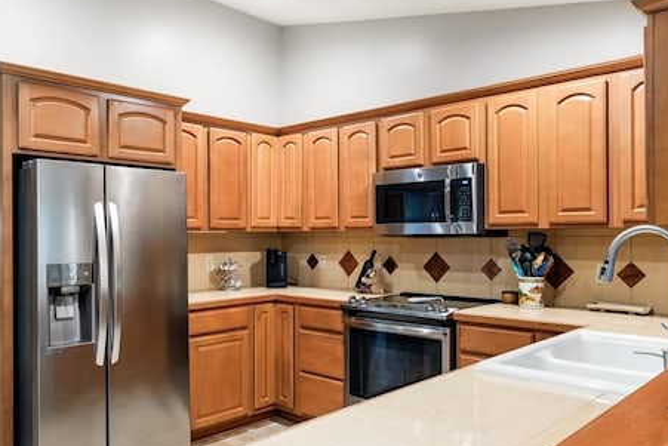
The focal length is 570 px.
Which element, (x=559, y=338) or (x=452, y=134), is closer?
(x=559, y=338)

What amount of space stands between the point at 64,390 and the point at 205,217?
1.51m

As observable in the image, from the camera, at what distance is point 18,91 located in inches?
106

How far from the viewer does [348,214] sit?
4013 millimetres

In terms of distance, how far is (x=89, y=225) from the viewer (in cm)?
277

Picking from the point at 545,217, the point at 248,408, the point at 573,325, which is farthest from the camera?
the point at 248,408

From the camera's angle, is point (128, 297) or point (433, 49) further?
point (433, 49)

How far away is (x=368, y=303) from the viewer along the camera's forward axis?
3468mm

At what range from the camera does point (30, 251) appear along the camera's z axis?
8.63 feet

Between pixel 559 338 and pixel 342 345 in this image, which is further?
pixel 342 345

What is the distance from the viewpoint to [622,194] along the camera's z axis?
9.41 ft

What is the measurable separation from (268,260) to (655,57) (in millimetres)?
2986

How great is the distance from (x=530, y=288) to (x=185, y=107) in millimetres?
2582

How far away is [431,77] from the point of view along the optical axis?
12.8 feet

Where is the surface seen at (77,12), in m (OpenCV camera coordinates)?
(-1.56, -1.28, 3.46)

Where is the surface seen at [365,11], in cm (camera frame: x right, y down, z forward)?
(22, -147, 399)

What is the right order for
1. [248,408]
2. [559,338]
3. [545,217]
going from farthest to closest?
[248,408] → [545,217] → [559,338]

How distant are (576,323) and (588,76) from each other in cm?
128

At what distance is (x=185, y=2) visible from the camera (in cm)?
405

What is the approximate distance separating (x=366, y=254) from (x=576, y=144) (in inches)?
69.3

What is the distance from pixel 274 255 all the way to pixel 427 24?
203 cm

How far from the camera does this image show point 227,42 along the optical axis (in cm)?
433

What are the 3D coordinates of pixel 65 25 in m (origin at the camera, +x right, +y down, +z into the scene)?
(-1.60, -1.18, 3.40)
